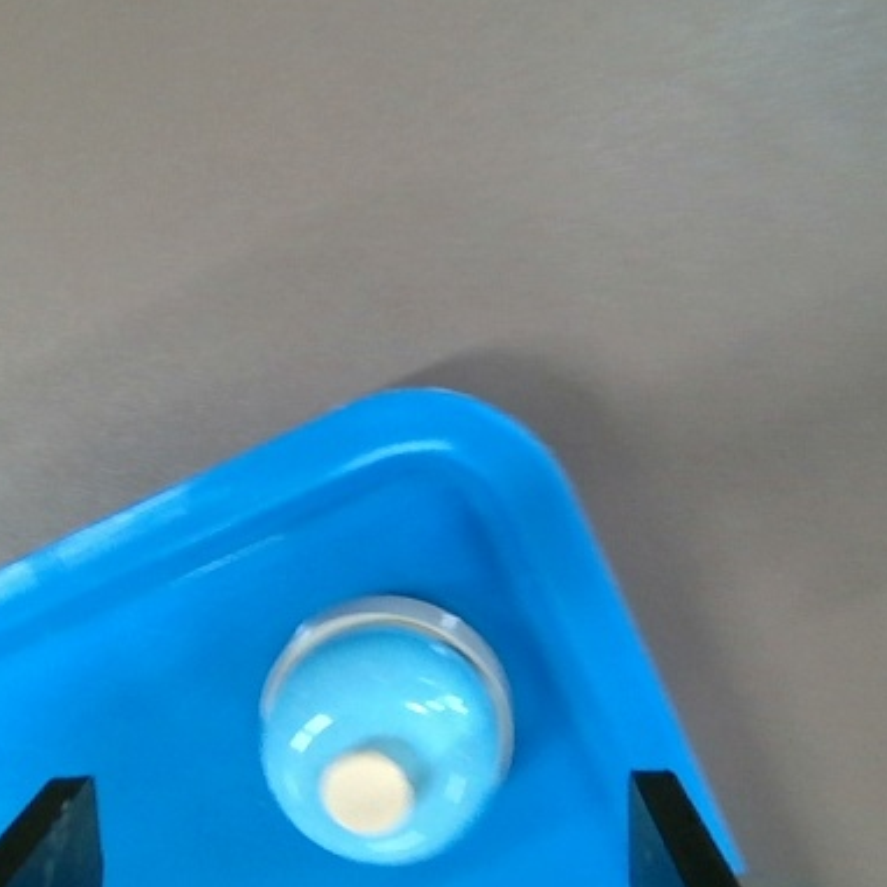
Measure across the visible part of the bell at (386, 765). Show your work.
Physical size ≈ 6.4 cm
Edges: (386, 597), (386, 864)
Size in the image = 864 - 597 = 267 px
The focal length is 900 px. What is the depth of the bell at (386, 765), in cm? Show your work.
Depth = focal length * physical size / size in the image = 900 * 6.4 / 267 = 21.6 cm
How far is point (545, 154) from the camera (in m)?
0.215
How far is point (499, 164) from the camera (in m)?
0.216
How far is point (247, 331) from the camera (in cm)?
23.1
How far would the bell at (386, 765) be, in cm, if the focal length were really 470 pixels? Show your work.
Depth = focal length * physical size / size in the image = 470 * 6.4 / 267 = 11.3 cm
